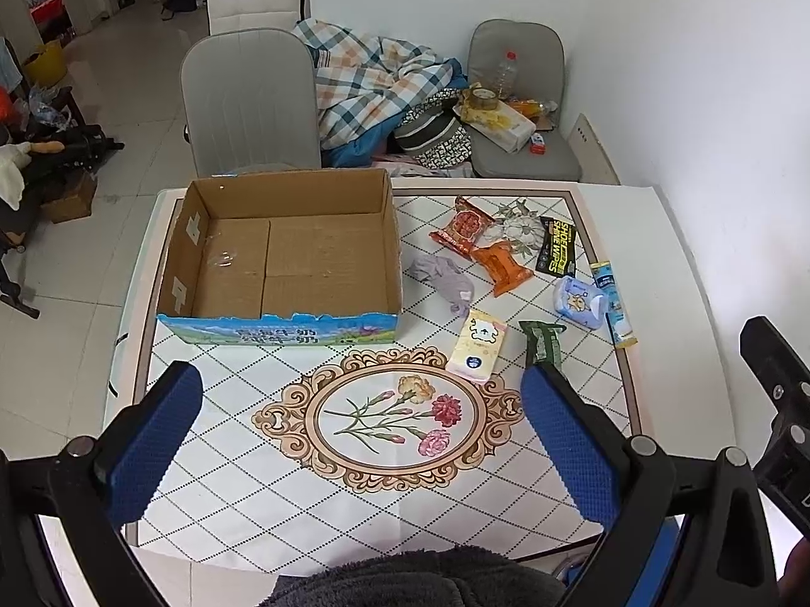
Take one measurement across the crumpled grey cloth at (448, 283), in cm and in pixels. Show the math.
Physical size ≈ 11.4 cm
Edge pixels: (418, 256), (471, 304)
Apparent size = √((471 − 418)² + (304 − 256)²) = 72 px
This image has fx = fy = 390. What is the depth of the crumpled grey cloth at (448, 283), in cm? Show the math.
Distance = focal length × physical size ÷ apparent size = 390 × 11.4 ÷ 72 = 61.8 cm
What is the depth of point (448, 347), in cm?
57.1
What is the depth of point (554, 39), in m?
1.144
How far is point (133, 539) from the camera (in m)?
0.375
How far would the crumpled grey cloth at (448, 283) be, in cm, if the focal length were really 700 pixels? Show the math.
Distance = focal length × physical size ÷ apparent size = 700 × 11.4 ÷ 72 = 110.8 cm
